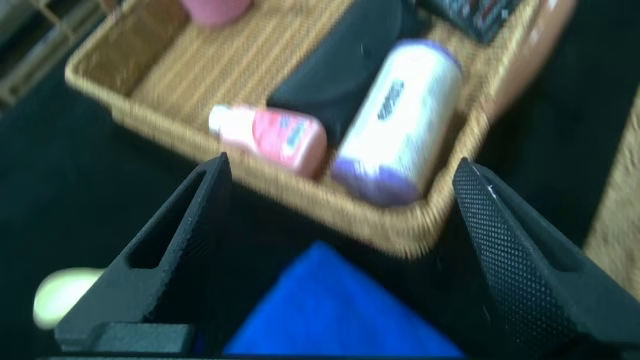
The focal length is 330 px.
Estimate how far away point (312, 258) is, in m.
0.222
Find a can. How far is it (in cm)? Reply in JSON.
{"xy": [383, 166], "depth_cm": 21.3}
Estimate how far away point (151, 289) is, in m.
0.074
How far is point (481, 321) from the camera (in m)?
0.212
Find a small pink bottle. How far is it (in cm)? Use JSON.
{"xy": [281, 134], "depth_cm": 26.9}
